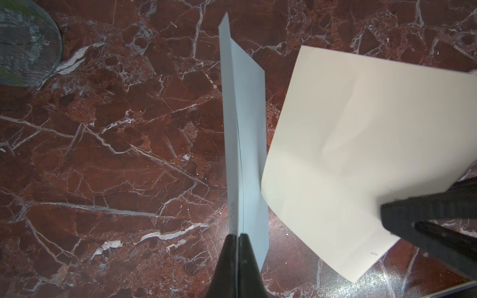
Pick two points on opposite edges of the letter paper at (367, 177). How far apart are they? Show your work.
Physical size ≈ 15.1 cm
Endpoints: (350, 281), (387, 60)
Size in pixels = √((387 - 350)² + (281 - 60)²) = 224 px
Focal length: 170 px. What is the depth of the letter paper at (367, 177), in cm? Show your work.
Distance from the camera = focal length · physical size / size in pixels = 170 · 15.1 / 224 = 11.5 cm
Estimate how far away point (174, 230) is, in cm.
28.4
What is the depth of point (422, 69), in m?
0.089
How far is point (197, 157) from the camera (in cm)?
28.3
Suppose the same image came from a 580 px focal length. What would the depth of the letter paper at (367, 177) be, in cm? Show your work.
Distance from the camera = focal length · physical size / size in pixels = 580 · 15.1 / 224 = 39.1 cm
